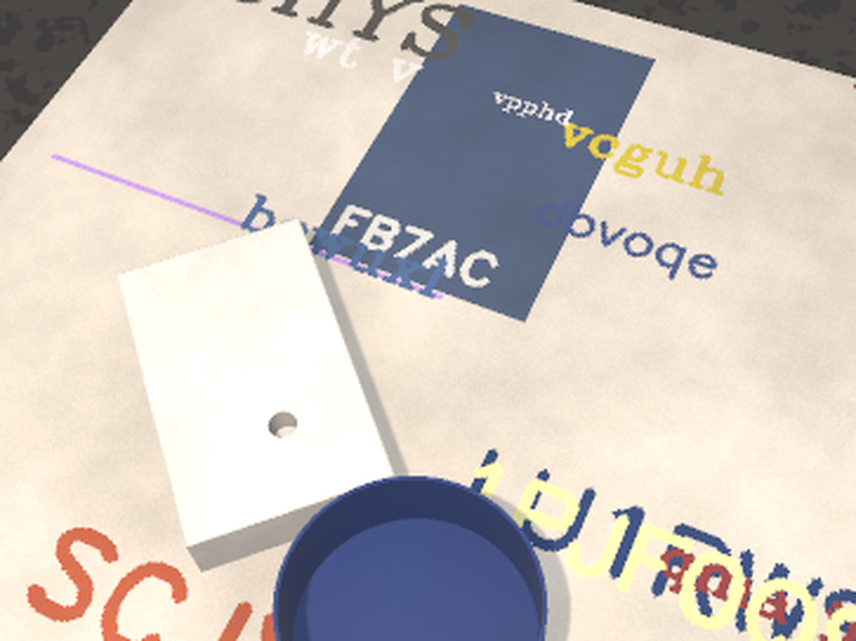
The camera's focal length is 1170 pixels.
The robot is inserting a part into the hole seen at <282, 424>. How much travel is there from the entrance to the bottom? 0.9 centimetres
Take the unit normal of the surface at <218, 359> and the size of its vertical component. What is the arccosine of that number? 0°
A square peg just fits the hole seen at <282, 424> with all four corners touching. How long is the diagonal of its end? 0.8 centimetres
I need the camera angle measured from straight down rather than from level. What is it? 32°
